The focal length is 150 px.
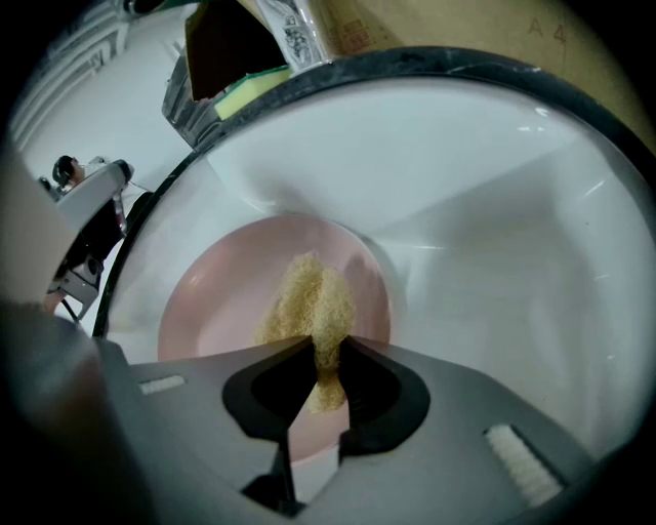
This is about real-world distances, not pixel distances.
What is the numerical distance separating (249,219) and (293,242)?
10.0 centimetres

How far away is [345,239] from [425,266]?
8.1 centimetres

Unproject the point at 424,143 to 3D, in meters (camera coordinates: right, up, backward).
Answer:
(0.054, 0.067, -0.068)

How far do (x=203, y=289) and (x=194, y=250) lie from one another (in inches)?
2.78

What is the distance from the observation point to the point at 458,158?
63 millimetres

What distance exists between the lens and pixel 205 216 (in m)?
0.206

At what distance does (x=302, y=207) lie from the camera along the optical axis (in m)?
0.178

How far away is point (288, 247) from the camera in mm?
190

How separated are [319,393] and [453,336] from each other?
0.111 m

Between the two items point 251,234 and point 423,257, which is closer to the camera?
point 423,257

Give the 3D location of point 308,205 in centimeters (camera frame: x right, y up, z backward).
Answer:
(-2.6, 6.2, -17.1)

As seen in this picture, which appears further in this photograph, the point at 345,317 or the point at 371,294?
the point at 371,294

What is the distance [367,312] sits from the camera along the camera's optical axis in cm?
12.7

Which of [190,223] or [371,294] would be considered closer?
[371,294]

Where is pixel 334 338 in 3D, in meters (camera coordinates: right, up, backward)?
(0.003, -0.053, -0.096)

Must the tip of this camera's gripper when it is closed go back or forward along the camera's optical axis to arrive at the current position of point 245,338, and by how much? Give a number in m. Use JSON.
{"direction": "forward", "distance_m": 0.047}

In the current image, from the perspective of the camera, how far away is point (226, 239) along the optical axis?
195mm

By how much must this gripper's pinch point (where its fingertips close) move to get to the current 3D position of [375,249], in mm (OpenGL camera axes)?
(53, 63, -45)

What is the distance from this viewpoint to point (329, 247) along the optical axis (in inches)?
6.73

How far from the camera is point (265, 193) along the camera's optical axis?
19.0cm

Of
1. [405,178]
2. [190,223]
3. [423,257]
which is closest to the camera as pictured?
[405,178]

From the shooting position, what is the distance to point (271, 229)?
0.647 feet

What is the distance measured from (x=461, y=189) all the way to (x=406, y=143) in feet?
0.148

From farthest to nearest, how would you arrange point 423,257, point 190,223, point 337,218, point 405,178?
1. point 190,223
2. point 337,218
3. point 423,257
4. point 405,178

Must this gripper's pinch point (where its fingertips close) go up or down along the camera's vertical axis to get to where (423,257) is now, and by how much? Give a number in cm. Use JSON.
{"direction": "up", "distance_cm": 5.4}

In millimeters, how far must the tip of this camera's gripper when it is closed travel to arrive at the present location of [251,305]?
112

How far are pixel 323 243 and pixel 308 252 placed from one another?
2.3 cm
